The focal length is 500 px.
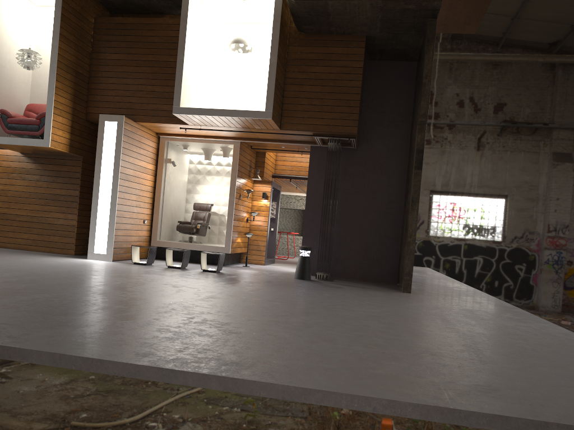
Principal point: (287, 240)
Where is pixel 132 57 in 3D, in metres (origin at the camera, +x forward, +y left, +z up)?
(10.91, 3.41, 4.00)

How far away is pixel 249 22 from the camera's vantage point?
11.3 m

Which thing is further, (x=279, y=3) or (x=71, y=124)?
(x=71, y=124)

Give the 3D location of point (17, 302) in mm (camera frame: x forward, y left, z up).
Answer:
(4871, 2648, -617)

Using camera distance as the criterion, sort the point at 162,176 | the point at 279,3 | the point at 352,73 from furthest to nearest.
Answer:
the point at 162,176 → the point at 352,73 → the point at 279,3

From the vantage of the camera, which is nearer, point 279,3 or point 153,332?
point 153,332

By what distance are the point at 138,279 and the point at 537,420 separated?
20.5 feet

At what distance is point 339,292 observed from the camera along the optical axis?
8.39 meters

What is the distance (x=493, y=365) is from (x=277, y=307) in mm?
2738

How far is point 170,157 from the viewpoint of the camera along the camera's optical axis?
40.9 feet

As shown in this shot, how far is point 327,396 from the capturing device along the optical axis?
2944 millimetres

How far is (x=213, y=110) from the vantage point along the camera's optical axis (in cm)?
963

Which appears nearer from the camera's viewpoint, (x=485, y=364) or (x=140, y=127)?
(x=485, y=364)

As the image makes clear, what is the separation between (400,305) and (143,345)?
15.2ft

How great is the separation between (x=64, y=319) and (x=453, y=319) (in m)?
4.60

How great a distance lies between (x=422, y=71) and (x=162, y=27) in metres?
5.63

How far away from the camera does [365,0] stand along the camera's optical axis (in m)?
8.68

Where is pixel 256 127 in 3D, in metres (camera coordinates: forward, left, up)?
(10.38, 0.64, 2.34)

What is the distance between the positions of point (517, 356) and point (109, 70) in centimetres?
1010

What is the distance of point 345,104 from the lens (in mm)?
10140

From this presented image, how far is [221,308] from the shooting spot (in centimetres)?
561

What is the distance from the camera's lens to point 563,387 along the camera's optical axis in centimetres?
351

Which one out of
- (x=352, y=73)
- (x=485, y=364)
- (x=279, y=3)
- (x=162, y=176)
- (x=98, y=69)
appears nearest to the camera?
(x=485, y=364)
